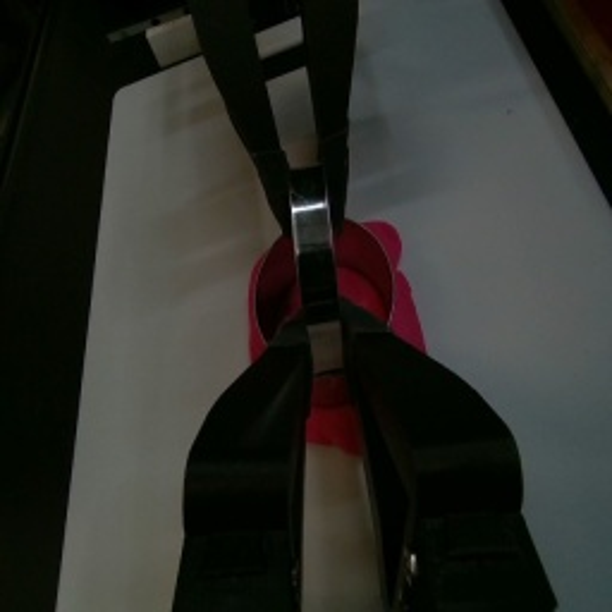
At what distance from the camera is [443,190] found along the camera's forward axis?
0.238 meters

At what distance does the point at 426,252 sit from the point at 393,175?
4.8 centimetres

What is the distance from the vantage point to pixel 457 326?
0.689 ft

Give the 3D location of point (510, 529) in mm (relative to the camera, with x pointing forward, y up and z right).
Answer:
(69, -31, 38)

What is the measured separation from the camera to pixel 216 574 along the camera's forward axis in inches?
2.60

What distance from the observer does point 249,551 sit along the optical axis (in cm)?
6.9

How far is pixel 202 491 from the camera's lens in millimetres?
71

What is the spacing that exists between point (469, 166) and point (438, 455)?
206 millimetres

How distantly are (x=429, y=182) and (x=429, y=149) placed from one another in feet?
0.069

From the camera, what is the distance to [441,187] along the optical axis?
0.239 metres

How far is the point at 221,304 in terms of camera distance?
0.789 ft

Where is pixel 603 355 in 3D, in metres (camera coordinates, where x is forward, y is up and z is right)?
(0.189, -0.018, 0.153)

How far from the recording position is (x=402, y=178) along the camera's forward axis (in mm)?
247

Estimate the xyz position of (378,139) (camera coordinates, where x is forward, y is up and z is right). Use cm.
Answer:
(26.1, 8.7, 5.3)

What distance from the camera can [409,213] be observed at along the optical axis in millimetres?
238

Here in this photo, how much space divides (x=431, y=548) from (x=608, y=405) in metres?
0.169

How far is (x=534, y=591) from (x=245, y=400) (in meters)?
0.064
